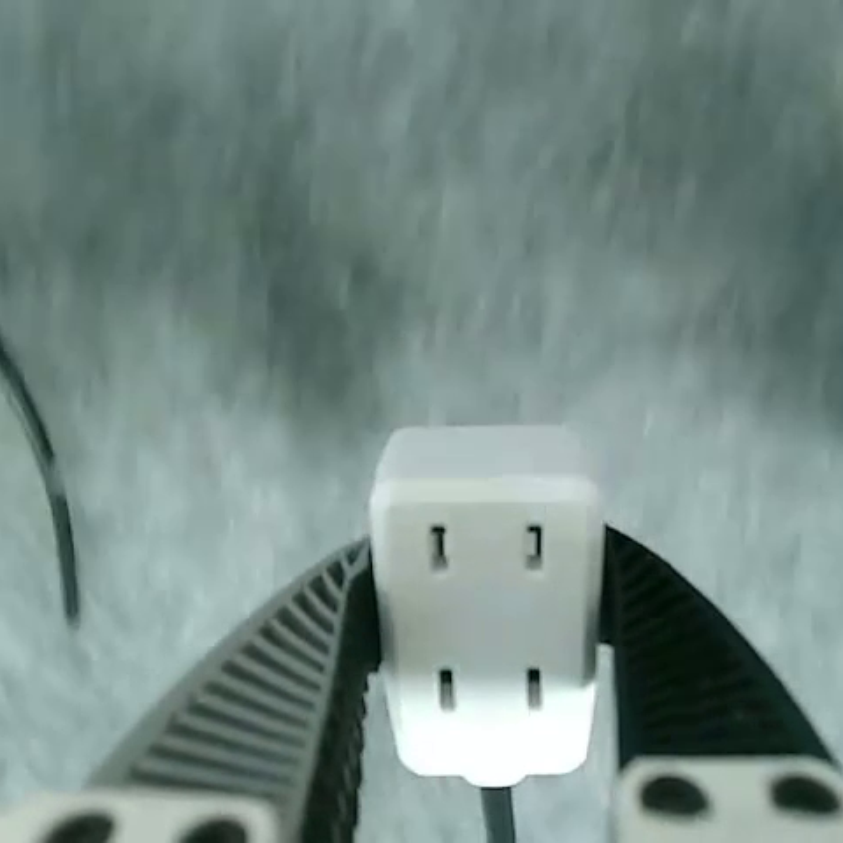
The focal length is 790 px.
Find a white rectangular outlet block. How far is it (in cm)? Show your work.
Position in the image: (485, 513)
Endpoints: (380, 606), (598, 606)
Span in the image = 598 - 380 = 218 px
Actual span ≈ 3.0 cm
Depth = focal length × actual span / span in the image = 790 × 3.0 / 218 = 10.9 cm
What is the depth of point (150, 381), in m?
0.19
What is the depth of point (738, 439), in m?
0.20
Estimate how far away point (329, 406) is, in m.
0.19
